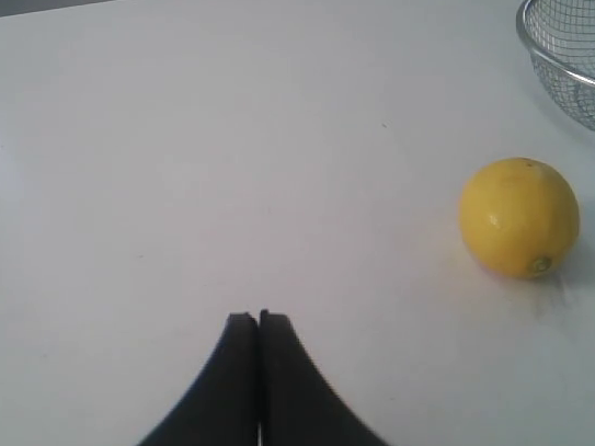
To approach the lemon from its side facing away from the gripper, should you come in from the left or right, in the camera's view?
Right.
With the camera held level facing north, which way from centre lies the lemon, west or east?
East.
